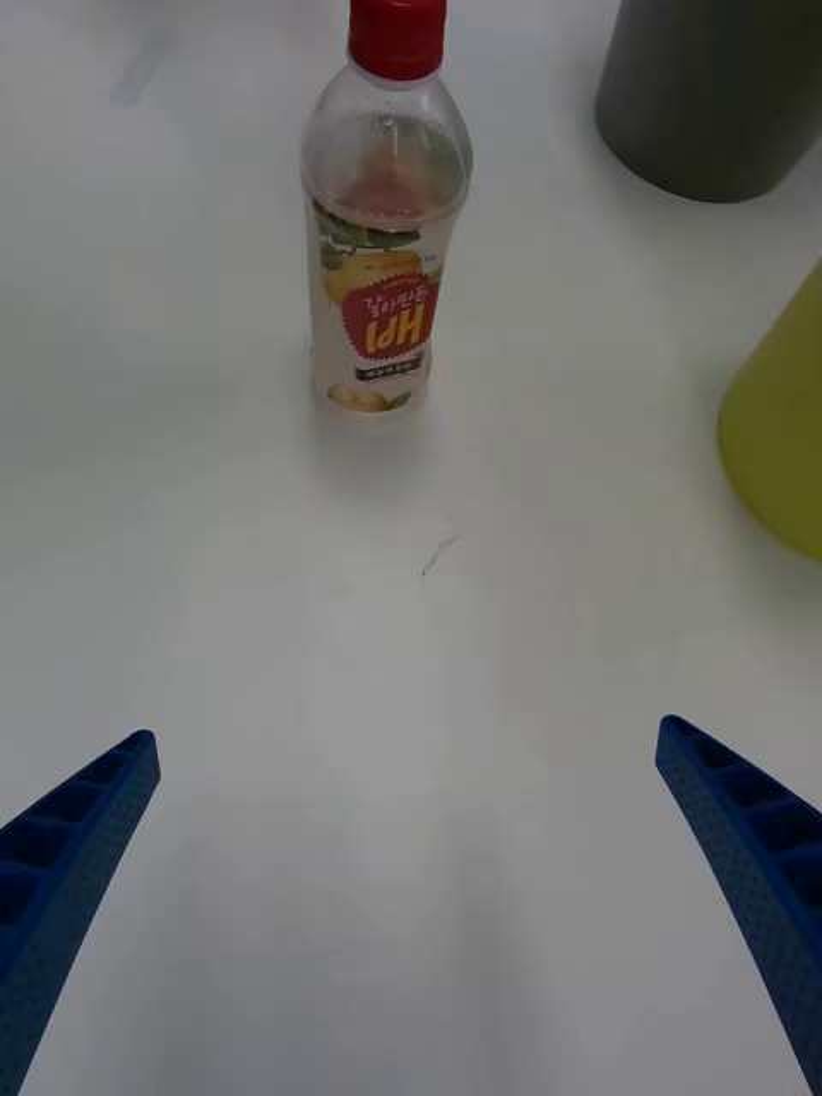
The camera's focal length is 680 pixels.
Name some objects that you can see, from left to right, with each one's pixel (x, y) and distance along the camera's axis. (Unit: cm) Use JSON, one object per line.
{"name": "plastic bottle with red cap", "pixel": [387, 156], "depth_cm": 23.3}
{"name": "dark gray cup", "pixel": [702, 100], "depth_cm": 41.4}
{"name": "yellow-green cup", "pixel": [769, 428], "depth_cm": 35.0}

